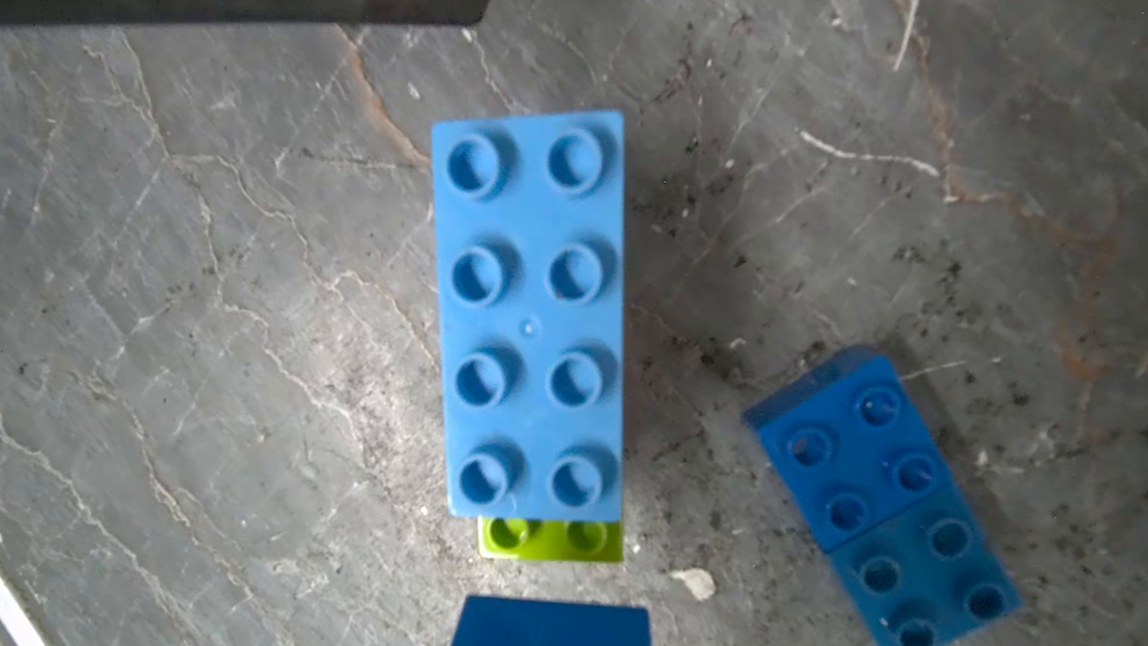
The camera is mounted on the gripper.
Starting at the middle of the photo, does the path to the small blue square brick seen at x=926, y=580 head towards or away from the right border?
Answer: Towards
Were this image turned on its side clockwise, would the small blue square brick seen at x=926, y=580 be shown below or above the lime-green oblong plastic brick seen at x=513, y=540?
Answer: Below
